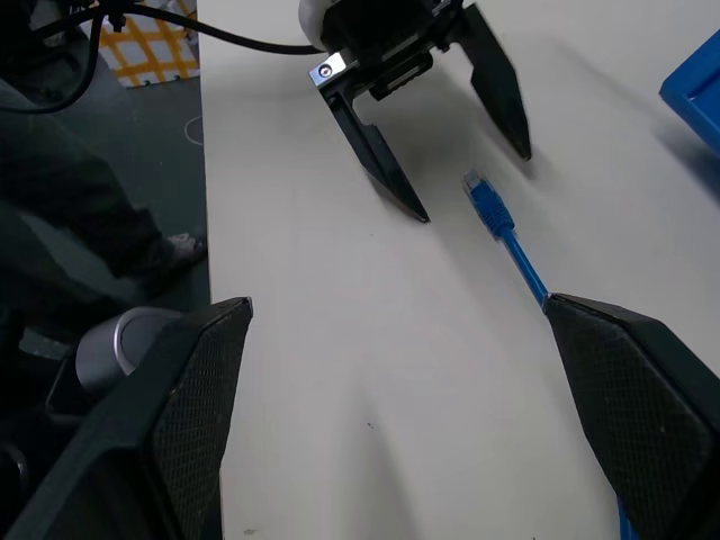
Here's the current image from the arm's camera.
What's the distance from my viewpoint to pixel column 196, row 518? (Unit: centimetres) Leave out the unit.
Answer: 6.7
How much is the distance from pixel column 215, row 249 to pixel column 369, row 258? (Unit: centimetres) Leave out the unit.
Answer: 8.2
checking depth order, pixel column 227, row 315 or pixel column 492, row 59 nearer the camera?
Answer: pixel column 227, row 315
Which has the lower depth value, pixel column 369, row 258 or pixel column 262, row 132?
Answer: pixel column 369, row 258
